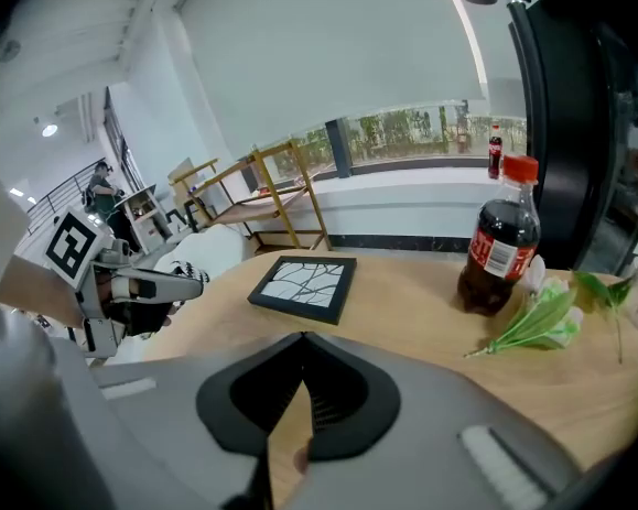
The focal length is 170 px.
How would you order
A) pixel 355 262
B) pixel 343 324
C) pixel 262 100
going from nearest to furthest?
pixel 343 324
pixel 355 262
pixel 262 100

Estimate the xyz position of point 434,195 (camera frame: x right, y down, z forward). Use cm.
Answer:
(50.3, -25.2, 62.4)

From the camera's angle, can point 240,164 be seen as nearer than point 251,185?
Yes

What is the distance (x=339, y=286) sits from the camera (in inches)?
8.71

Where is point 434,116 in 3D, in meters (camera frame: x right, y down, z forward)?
(0.611, -0.705, 0.613)

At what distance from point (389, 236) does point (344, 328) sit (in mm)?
778

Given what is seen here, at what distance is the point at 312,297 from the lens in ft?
0.718

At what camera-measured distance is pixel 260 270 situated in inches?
12.58

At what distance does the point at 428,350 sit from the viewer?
140mm

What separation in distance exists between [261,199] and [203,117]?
88.4cm

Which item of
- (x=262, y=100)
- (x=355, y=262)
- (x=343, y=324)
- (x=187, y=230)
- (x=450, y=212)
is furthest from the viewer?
(x=187, y=230)

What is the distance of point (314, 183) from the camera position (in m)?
1.069

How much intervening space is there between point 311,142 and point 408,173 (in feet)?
2.147

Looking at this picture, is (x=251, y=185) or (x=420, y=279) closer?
(x=420, y=279)

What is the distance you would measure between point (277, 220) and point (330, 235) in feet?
1.205

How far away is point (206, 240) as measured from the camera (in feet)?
2.461

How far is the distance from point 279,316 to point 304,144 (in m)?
1.160

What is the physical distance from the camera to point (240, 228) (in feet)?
4.374

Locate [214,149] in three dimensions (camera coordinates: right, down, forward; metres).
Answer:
(-0.794, -0.815, 1.004)

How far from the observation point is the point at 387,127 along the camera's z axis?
75.7cm

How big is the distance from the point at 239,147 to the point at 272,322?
135.1 cm

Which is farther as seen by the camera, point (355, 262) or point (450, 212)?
point (450, 212)

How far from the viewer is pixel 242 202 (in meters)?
1.012
